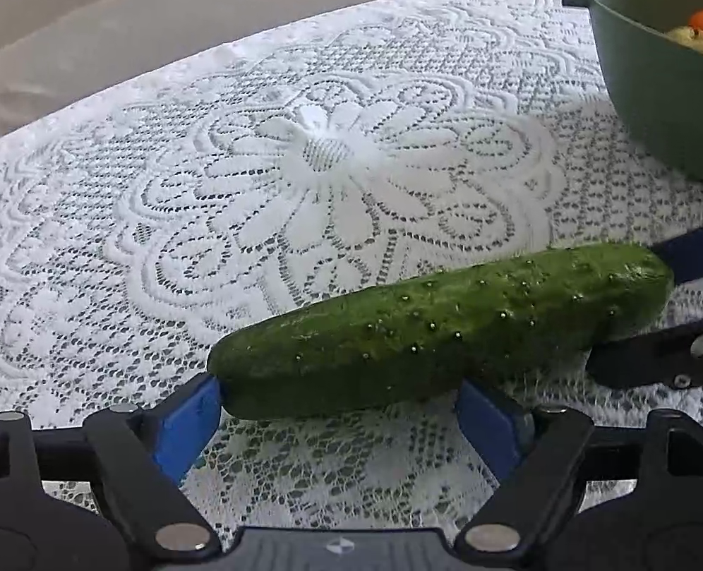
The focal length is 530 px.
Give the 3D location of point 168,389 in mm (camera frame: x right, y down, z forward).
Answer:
(-71, 41, 196)

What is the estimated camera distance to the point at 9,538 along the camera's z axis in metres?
0.051

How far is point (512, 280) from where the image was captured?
15.4cm

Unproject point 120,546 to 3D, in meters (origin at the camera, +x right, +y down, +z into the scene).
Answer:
(-0.028, 0.033, 0.055)

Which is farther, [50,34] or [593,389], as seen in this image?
[50,34]

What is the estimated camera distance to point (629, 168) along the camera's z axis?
9.86 inches

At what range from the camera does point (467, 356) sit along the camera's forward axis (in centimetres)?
14.9

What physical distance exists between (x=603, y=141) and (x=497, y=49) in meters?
0.156

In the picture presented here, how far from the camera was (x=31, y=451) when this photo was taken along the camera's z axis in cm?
7.4

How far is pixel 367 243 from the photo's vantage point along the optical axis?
0.784ft

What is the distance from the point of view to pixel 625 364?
0.144 meters

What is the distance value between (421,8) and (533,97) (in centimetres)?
23.2

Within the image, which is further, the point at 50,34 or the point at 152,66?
the point at 50,34

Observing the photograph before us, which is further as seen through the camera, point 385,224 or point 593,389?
point 385,224

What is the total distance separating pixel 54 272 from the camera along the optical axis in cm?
26.0

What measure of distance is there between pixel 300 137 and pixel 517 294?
200 millimetres

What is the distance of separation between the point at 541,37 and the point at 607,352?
0.345 meters
